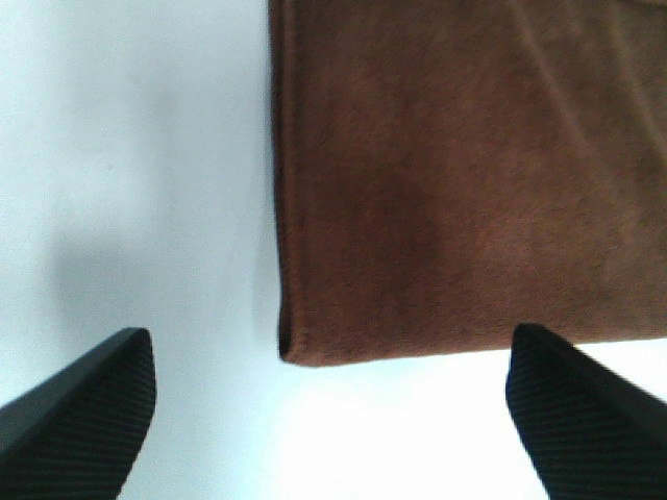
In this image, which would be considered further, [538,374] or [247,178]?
[247,178]

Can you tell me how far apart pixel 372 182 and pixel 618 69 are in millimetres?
136

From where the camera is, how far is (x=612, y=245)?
249 mm

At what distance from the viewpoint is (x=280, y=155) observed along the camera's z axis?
19.1cm

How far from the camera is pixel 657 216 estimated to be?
0.845 ft

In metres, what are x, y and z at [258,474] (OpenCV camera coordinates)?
(-0.028, 0.095, 0.198)

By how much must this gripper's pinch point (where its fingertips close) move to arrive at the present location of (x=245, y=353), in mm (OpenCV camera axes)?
(-32, 16, 72)

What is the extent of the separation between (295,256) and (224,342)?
0.133 ft

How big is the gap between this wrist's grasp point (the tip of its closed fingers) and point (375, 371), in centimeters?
9.7

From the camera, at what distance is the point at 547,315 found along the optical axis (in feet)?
0.783

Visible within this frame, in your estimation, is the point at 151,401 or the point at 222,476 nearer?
the point at 151,401

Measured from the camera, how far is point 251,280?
191 mm

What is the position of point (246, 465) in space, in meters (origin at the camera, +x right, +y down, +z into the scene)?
(-0.032, 0.090, 0.196)

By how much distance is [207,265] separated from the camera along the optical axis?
0.186 meters

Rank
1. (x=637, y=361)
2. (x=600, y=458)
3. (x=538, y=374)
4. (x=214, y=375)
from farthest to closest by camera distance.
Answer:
(x=637, y=361), (x=214, y=375), (x=538, y=374), (x=600, y=458)

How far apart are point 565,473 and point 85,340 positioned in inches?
5.81

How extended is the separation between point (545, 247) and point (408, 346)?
80 mm

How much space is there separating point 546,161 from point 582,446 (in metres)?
0.165

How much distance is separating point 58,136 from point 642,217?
25.6 centimetres

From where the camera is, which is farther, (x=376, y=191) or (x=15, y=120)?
(x=376, y=191)

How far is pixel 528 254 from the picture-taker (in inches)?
9.16

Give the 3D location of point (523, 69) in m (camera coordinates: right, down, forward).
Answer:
(0.083, -0.069, 0.225)

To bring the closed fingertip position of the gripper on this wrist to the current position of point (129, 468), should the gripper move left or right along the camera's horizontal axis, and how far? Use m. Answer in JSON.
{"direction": "left", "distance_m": 0.042}

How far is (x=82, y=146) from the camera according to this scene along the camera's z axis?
0.169 m

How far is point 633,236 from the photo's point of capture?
0.830 feet

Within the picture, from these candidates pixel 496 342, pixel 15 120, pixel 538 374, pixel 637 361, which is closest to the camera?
pixel 538 374

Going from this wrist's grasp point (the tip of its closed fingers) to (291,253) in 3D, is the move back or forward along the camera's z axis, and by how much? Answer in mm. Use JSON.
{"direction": "forward", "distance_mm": 74}
